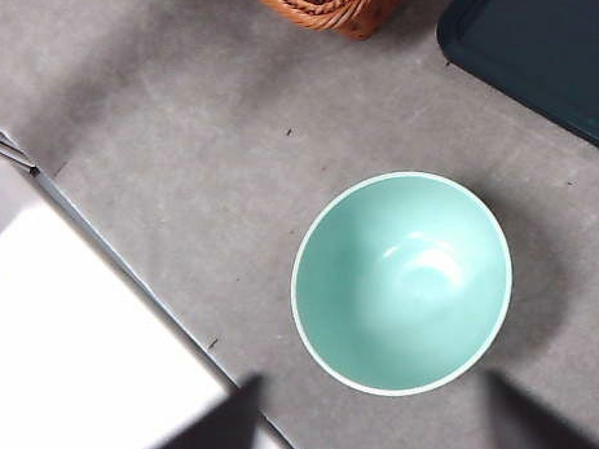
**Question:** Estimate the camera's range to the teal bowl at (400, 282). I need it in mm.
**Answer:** Maybe 356 millimeters.

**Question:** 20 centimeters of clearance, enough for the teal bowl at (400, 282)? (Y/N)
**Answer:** Y.

